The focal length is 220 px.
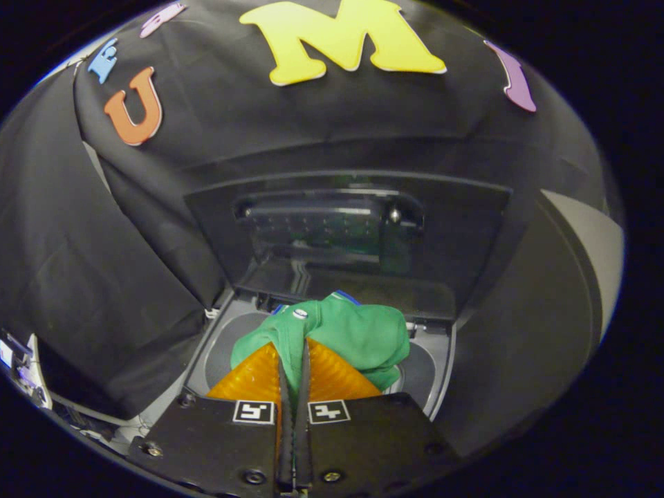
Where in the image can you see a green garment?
[359, 335]

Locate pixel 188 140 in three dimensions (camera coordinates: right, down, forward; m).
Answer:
(-0.389, -0.364, 0.459)

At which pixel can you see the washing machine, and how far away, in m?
[436,366], 0.204 m

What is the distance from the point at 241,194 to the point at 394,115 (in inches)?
15.38

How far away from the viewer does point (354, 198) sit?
0.190 meters

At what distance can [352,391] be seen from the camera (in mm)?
77

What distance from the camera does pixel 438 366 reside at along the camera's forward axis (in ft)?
0.668

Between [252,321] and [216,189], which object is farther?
[252,321]

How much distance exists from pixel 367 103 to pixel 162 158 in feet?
2.087

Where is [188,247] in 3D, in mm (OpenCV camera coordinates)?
(-647, -8, 863)

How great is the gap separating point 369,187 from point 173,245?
1.002 m

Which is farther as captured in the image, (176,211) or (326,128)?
(176,211)

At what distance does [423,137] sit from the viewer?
0.407 meters

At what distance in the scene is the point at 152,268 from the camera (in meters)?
0.781

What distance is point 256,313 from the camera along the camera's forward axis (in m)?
0.314

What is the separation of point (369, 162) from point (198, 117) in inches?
18.27

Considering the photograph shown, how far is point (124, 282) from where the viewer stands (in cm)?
65.9

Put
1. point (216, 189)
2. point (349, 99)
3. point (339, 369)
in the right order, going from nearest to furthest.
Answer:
point (339, 369) → point (216, 189) → point (349, 99)

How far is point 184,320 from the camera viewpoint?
1033mm
